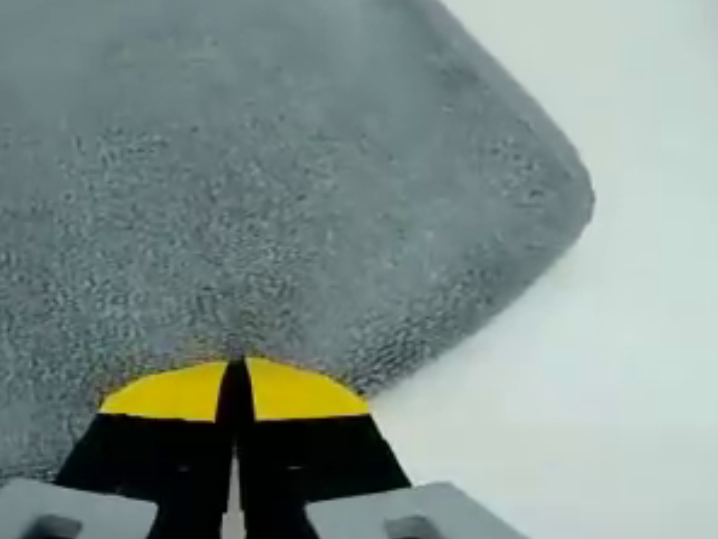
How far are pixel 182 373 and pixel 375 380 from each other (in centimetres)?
5.2

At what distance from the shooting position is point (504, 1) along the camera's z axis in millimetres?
195

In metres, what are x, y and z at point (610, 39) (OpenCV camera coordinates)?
(0.127, -0.096, 0.207)

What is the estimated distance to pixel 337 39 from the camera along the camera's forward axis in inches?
6.23

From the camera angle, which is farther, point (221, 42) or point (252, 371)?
point (221, 42)

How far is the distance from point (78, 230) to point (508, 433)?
0.441ft

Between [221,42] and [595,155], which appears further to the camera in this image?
[595,155]

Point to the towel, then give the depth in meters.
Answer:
[122,56], 0.136 meters

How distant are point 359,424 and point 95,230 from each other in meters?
0.08

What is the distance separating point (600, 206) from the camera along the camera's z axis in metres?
0.17

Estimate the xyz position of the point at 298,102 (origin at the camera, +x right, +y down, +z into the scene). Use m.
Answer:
(-0.018, -0.050, 0.147)

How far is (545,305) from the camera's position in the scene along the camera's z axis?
6.18 inches

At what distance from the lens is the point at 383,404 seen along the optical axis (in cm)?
13.7

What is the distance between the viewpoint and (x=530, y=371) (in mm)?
150

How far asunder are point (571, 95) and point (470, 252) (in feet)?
0.30

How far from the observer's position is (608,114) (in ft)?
0.62

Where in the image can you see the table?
[680, 298]

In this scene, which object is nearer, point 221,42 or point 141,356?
point 141,356

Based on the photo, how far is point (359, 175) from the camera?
0.14m
